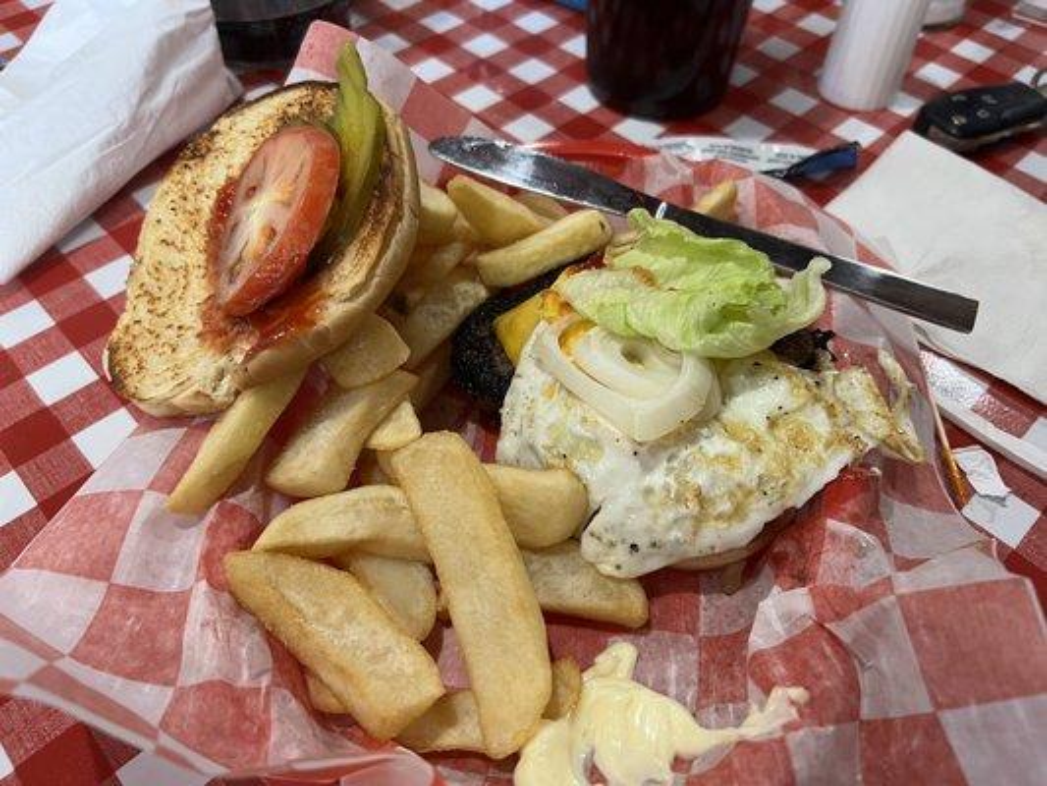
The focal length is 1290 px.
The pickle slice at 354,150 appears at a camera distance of 39.1 cm.
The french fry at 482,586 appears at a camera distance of 35.9 cm.
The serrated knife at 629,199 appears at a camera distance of 46.3 cm.
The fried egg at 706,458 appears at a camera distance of 37.2 cm.
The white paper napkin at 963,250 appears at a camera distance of 50.4 cm.
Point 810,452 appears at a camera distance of 37.4 cm.
